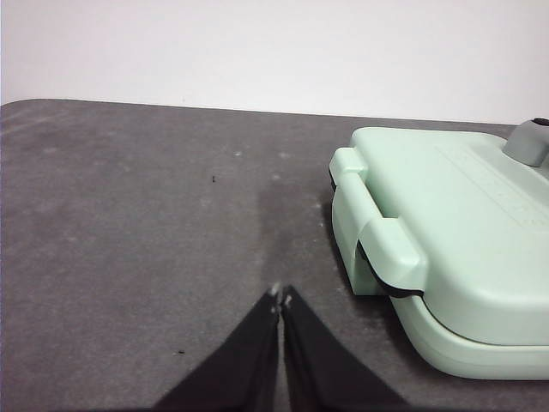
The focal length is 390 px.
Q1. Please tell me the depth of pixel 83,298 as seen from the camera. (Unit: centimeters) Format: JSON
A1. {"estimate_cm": 28.1}

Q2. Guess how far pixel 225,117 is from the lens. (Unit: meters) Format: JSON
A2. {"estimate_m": 0.657}

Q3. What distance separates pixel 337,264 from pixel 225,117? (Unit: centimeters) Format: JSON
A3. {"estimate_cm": 40.2}

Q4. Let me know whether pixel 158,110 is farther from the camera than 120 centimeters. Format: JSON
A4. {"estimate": false}

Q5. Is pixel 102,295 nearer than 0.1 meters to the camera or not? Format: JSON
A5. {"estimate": false}

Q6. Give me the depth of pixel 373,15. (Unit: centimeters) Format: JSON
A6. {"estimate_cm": 64.9}

